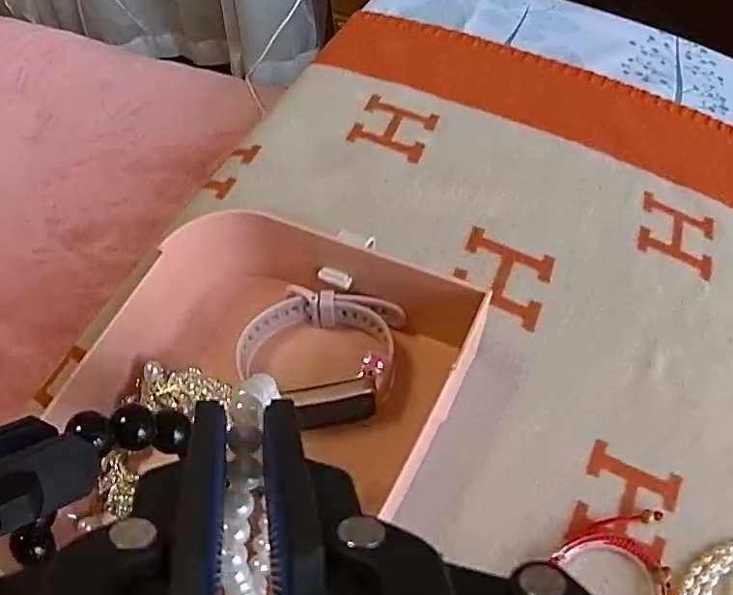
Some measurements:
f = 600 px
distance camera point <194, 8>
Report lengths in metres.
1.169m

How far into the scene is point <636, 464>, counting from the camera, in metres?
0.226m

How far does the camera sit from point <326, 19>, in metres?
1.210m

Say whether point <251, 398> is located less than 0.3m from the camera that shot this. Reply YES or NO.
YES

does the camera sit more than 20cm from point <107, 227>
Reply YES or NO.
YES

